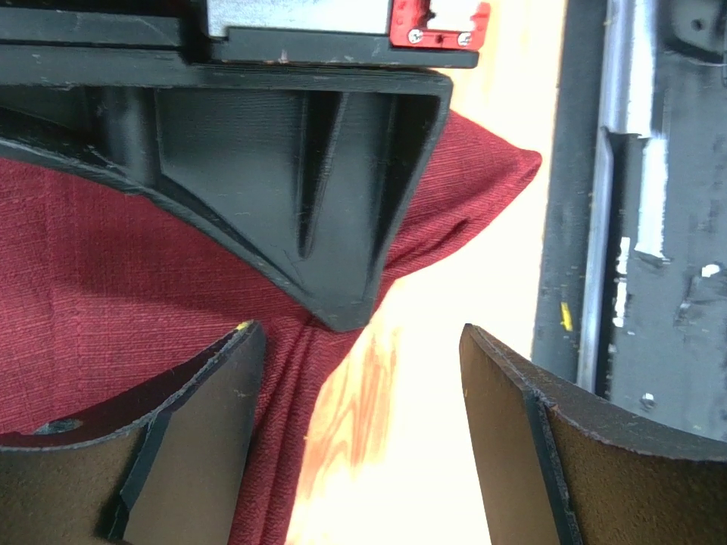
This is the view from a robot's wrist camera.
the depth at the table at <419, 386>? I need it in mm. 188
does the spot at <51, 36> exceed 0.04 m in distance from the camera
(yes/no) Yes.
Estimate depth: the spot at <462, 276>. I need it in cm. 19.8
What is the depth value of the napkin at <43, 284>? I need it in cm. 15.7
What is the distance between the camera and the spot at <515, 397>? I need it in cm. 9.5
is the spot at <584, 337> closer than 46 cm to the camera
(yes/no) Yes.
